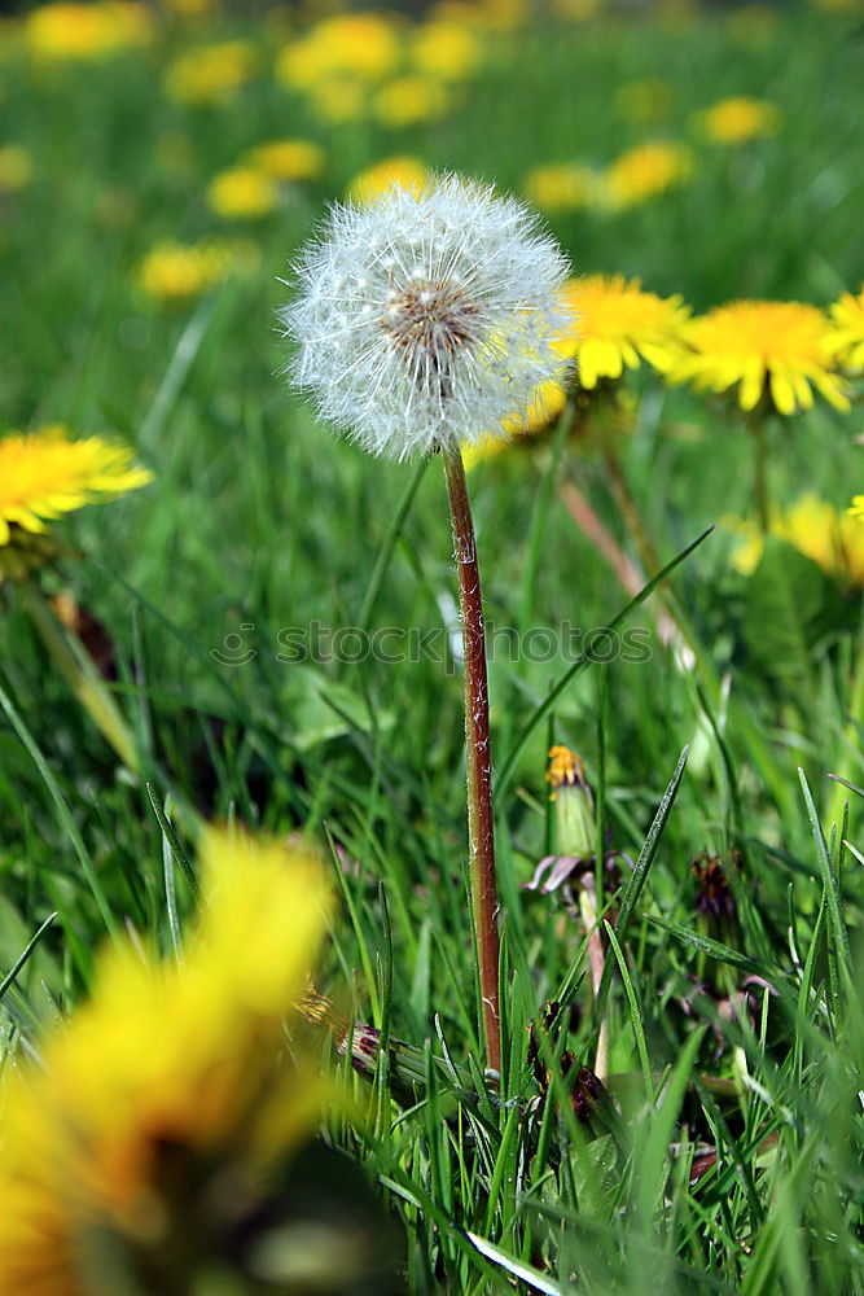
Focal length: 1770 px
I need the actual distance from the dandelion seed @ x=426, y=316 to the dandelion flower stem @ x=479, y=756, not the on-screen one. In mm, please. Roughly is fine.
69 mm
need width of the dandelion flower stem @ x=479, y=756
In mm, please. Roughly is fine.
3 mm
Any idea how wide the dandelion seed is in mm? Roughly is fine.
44 mm
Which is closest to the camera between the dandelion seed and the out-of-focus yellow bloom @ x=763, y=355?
The dandelion seed
